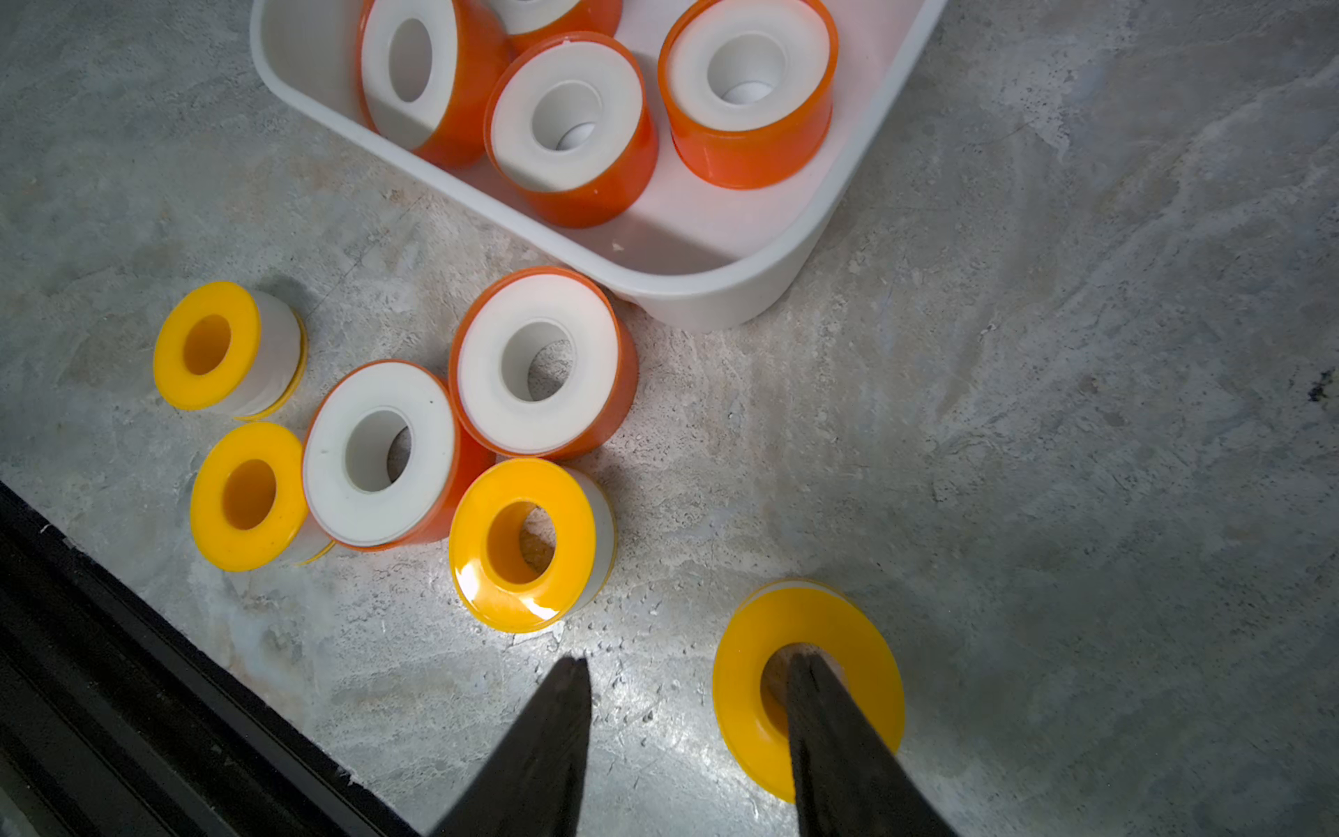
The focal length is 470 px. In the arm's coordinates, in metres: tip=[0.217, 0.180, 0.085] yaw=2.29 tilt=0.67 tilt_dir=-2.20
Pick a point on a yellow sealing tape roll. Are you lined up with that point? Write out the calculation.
Yellow sealing tape roll: pixel (253, 524)
Going straight down, the gripper lands at: (717, 603)
Error right in the image: about -0.198 m
Error up in the image: about 0.023 m
Image right, in the arm's axes = (cos(yaw), sin(yaw)) = (cos(2.29), sin(2.29)) = (-0.659, 0.752)
Image up, in the arm's axes = (-sin(yaw), cos(yaw)) = (-0.752, -0.659)
Move = error right * image right + error up * image up = -0.198 * (-0.659, 0.752) + 0.023 * (-0.752, -0.659) = (0.113, -0.164) m
Target = tip + move = (0.217, 0.180) + (0.113, -0.164) = (0.330, 0.016) m
Distance to move = sqrt(0.113^2 + (-0.164)^2) = 0.199 m
Lined up (within 0.02 m)? 0.199 >= 0.02, so no
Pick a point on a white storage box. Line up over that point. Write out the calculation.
White storage box: pixel (704, 254)
Going straight down, the gripper lands at: (717, 603)
Error right in the image: about -0.005 m
Error up in the image: about 0.131 m
Image right, in the arm's axes = (cos(yaw), sin(yaw)) = (cos(2.29), sin(2.29)) = (-0.659, 0.752)
Image up, in the arm's axes = (-sin(yaw), cos(yaw)) = (-0.752, -0.659)
Move = error right * image right + error up * image up = -0.005 * (-0.659, 0.752) + 0.131 * (-0.752, -0.659) = (-0.095, -0.090) m
Target = tip + move = (0.217, 0.180) + (-0.095, -0.090) = (0.122, 0.090) m
Distance to move = sqrt((-0.095)^2 + (-0.090)^2) = 0.131 m
Lined up already (within 0.02 m)? 0.131 >= 0.02, so no
